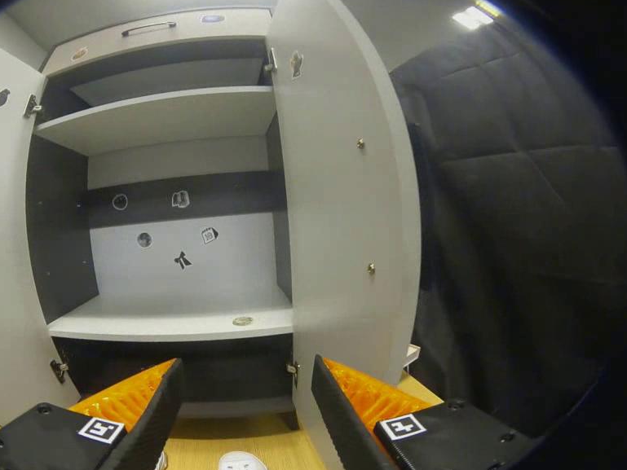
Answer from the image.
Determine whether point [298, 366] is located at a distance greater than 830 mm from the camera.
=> No
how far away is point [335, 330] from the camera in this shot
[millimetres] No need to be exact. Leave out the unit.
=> 240
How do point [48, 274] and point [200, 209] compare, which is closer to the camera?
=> point [48, 274]
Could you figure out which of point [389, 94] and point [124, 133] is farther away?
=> point [124, 133]
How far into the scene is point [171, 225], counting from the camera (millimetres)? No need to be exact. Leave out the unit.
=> 579
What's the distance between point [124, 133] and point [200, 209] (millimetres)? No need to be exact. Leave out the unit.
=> 299
